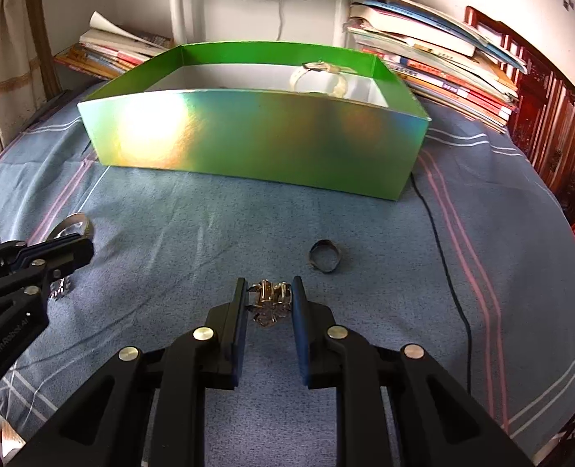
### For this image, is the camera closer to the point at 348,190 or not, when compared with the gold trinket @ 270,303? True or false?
False

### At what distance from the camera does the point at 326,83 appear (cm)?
Approximately 29.0 centimeters

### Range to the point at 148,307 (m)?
Approximately 0.123 meters

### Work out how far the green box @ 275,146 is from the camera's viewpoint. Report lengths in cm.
Approximately 16.2 centimeters

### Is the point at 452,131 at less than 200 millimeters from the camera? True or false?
False

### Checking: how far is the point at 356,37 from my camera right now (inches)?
Approximately 11.0 inches

